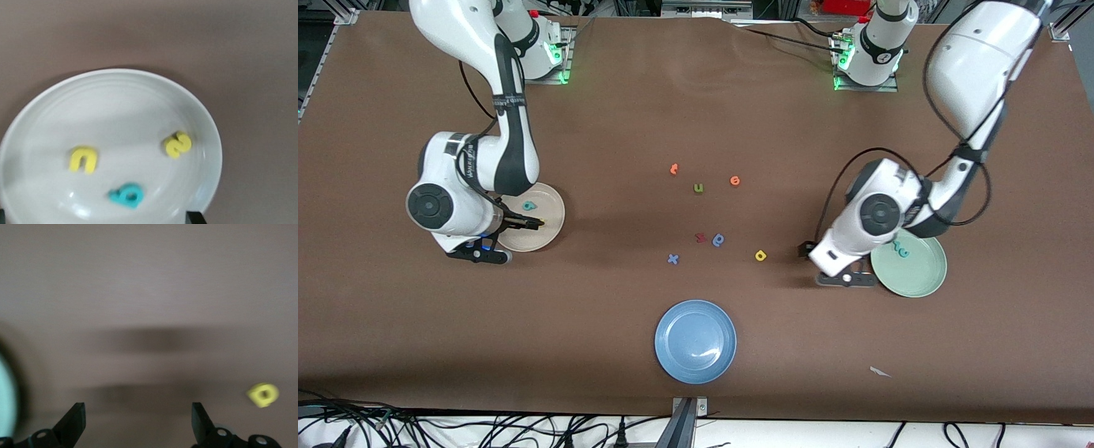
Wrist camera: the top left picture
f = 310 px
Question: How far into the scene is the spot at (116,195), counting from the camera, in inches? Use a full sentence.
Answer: Along the camera's viewing axis, the spot at (116,195) is 11.8 inches out.

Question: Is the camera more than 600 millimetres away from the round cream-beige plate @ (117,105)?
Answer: no

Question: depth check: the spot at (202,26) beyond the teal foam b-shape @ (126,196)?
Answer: no

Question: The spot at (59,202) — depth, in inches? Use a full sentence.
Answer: The camera sees the spot at (59,202) at a depth of 11.5 inches.

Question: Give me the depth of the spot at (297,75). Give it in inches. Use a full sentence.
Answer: The spot at (297,75) appears at a camera distance of 11.9 inches.

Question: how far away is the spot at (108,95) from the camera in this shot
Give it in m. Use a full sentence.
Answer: Along the camera's viewing axis, the spot at (108,95) is 0.261 metres out.

